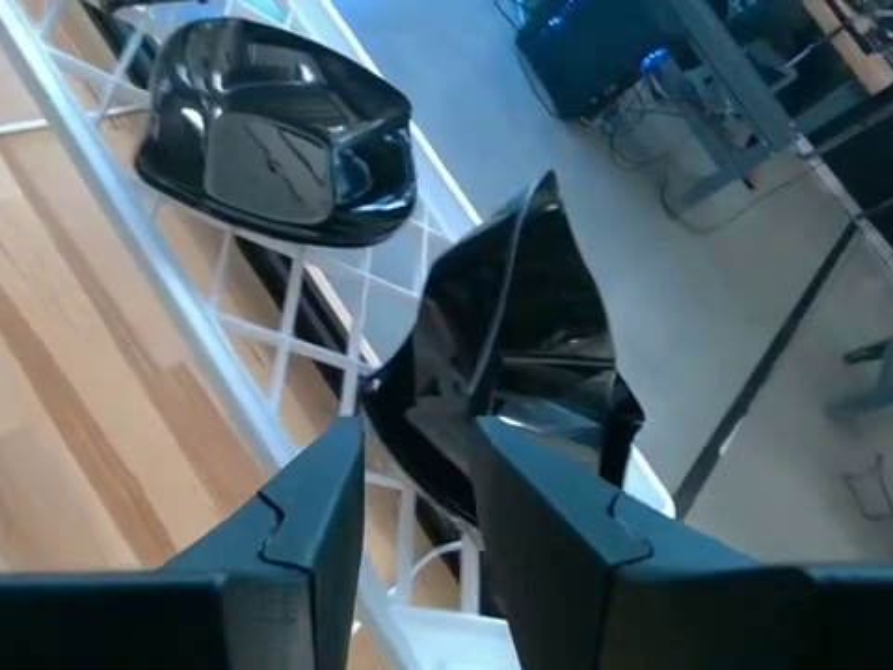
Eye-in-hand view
1. Would a small pan to the right move the rounded dish at (274, 138) closer to the edge of the picture? Format: JSON
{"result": "yes"}
2. Which side of the image centre is crowded by the rounded dish at (274, 138), right or left? Format: JSON
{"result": "left"}
